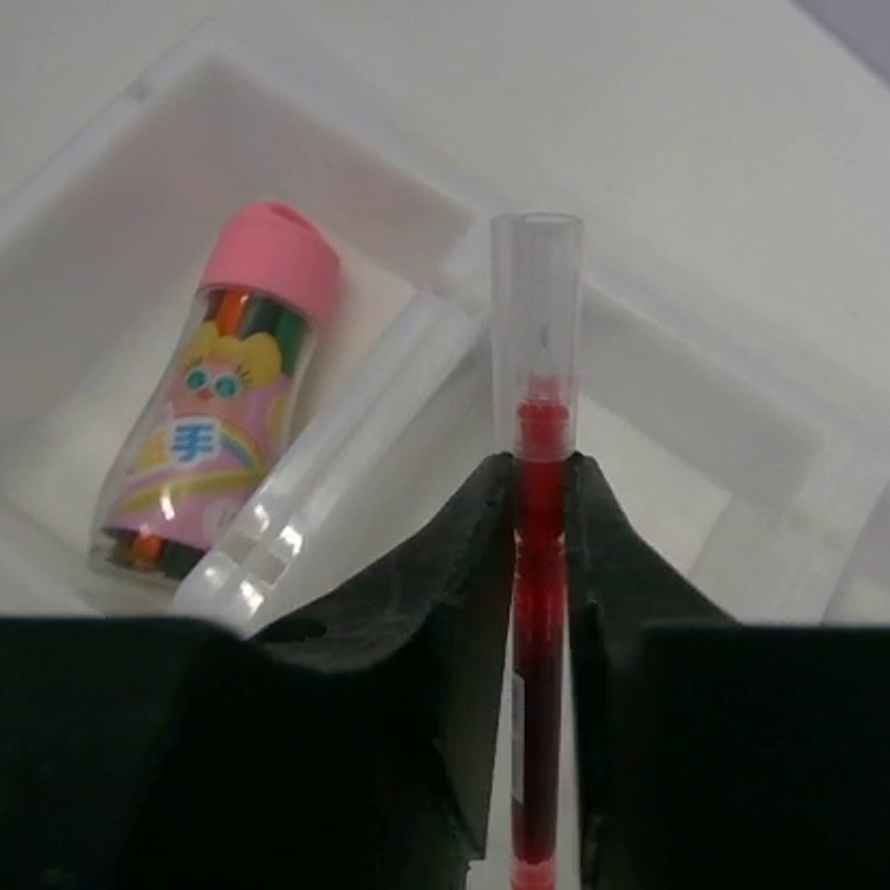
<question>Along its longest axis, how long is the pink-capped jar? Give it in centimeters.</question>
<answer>About 12.1 centimeters.</answer>
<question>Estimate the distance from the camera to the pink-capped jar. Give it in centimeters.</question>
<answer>About 24.8 centimeters.</answer>
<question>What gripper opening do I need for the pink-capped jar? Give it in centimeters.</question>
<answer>About 4.1 centimeters.</answer>
